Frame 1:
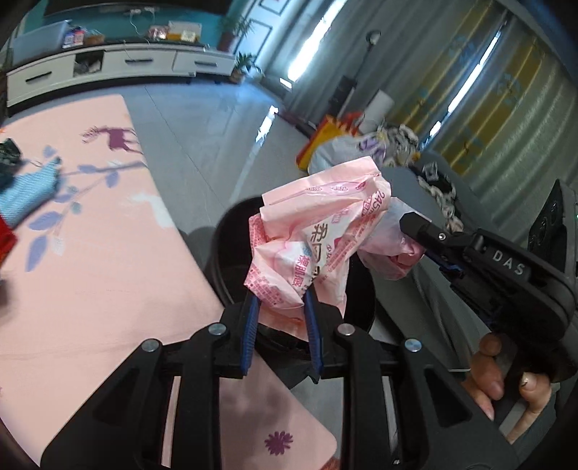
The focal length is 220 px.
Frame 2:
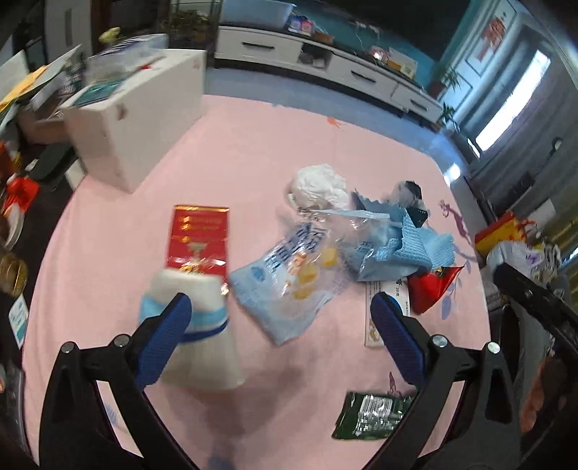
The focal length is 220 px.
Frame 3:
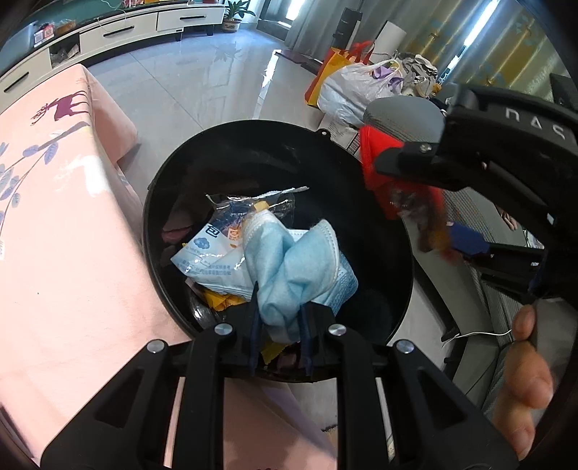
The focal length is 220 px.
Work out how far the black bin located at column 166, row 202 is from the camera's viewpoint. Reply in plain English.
Around 142 millimetres.
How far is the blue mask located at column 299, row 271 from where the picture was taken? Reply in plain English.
97 millimetres from the camera.
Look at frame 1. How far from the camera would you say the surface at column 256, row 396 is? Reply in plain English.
Approximately 171 millimetres.
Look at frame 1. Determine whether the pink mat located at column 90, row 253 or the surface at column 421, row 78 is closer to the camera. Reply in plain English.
The pink mat located at column 90, row 253 sits closer.
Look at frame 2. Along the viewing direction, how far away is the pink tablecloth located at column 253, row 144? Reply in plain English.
Somewhere near 314 millimetres.
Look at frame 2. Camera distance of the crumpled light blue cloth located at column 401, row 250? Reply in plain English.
Somewhere near 181 millimetres.
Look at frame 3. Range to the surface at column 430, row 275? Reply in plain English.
Its depth is about 617 millimetres.
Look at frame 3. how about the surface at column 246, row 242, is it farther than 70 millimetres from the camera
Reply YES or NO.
YES
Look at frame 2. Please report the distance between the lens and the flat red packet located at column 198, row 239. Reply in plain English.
Close to 201 millimetres.
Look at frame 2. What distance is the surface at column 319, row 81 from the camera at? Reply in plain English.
Roughly 1448 millimetres.
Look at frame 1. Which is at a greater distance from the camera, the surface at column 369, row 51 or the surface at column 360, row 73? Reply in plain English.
the surface at column 360, row 73
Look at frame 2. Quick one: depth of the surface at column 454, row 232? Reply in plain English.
Its depth is about 351 millimetres.
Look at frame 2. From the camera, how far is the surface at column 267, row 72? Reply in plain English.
About 1386 millimetres from the camera.
